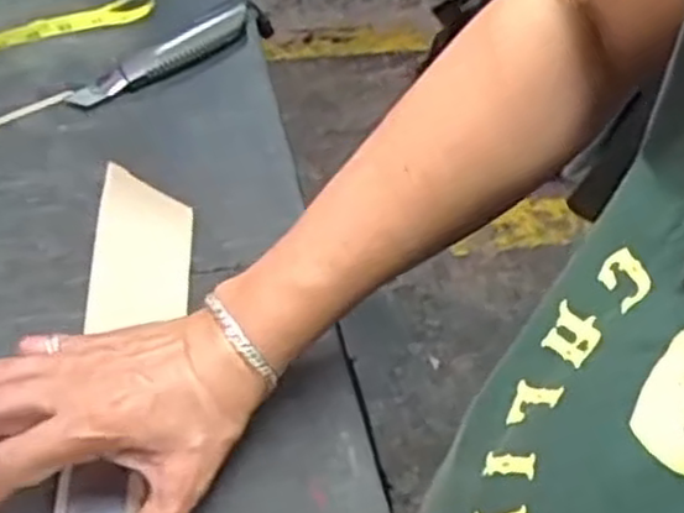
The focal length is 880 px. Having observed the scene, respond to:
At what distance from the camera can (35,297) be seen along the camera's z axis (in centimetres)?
55.7

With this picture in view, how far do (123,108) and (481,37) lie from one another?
0.352 meters

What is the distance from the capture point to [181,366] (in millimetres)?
438

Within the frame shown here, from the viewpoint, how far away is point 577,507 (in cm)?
26.5

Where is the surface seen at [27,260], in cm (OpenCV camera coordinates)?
(-20.1, 0.3, 57.7)

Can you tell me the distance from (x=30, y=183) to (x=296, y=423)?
0.902 ft

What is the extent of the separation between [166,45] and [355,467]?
1.315 ft

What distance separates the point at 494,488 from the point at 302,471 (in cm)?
19.7

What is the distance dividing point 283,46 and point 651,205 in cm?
204.9

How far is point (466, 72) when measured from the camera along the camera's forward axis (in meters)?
0.420

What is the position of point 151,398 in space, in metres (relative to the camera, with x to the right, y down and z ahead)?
(-0.092, 0.070, 0.430)

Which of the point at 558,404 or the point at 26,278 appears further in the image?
the point at 26,278

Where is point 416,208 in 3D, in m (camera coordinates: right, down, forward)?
(0.037, -0.023, 0.434)

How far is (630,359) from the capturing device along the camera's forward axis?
282 mm

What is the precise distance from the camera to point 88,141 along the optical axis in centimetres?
65.5

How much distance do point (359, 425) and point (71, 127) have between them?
32.8 cm

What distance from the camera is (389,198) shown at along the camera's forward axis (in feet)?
1.422

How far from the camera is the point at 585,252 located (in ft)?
1.110

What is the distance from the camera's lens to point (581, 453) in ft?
0.900
